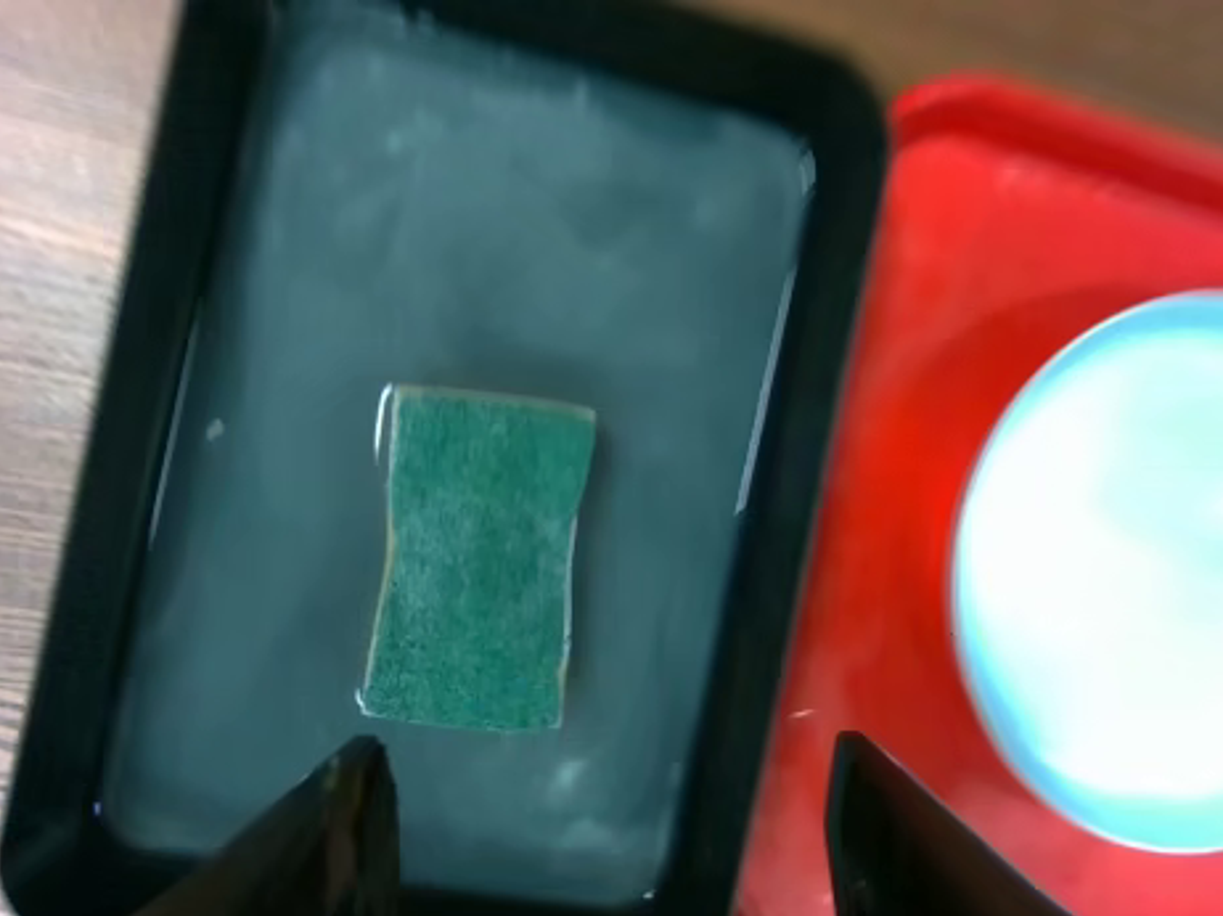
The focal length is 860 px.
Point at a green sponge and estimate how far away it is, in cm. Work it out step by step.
Position in the image: (491, 451)
Edge pixels: (464, 727), (491, 395)
Span in pixels = sqrt((491 - 464)^2 + (727 - 395)^2) = 333 px
True span ≈ 9.0 cm
Depth = focal length * true span / span in pixels = 860 * 9.0 / 333 = 23.2 cm
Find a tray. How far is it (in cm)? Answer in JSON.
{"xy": [509, 197], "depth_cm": 25.7}
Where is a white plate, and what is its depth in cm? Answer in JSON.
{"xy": [1203, 517], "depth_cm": 29.9}
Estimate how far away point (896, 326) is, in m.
0.280
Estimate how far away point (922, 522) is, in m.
0.284
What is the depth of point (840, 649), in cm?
28.0
